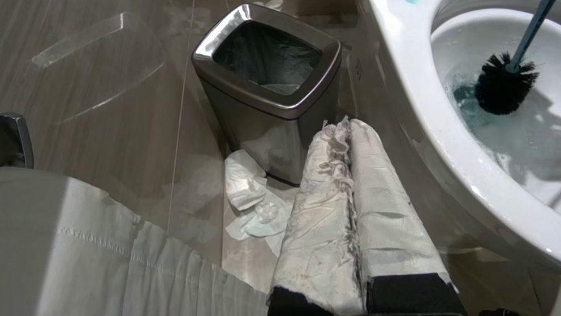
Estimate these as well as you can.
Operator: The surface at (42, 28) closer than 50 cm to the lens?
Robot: Yes
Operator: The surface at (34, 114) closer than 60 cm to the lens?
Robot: Yes
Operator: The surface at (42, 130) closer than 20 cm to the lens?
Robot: No
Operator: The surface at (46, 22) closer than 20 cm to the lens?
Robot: No
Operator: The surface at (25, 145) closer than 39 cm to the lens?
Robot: Yes
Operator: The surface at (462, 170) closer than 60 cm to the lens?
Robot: Yes
